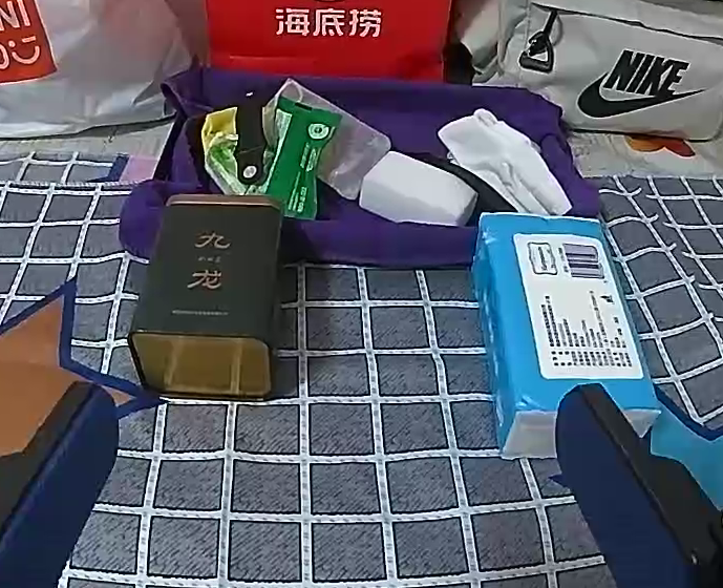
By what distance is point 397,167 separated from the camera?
494 mm

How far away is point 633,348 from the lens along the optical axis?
0.356 m

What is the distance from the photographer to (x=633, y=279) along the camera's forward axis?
0.476 meters

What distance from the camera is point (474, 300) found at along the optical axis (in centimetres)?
45.0

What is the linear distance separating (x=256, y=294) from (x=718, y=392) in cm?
31.3

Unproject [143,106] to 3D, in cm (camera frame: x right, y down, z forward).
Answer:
(-19.8, -16.7, 54.2)

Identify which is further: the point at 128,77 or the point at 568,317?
the point at 128,77

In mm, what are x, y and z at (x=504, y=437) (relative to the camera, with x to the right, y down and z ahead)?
(80, 82, 354)

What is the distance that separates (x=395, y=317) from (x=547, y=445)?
0.136 m

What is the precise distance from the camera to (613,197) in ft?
1.760

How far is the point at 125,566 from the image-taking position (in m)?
0.300

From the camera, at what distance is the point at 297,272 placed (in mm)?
456

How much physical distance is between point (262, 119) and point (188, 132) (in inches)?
2.62

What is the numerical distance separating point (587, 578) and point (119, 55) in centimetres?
51.6

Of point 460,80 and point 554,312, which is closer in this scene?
point 554,312

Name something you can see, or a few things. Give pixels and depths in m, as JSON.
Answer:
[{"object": "dark tea tin", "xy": [211, 299], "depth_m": 0.352}, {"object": "checked grey-blue tablecloth", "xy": [347, 499], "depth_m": 0.343}]

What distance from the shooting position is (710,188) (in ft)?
1.866

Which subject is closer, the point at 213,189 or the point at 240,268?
the point at 240,268
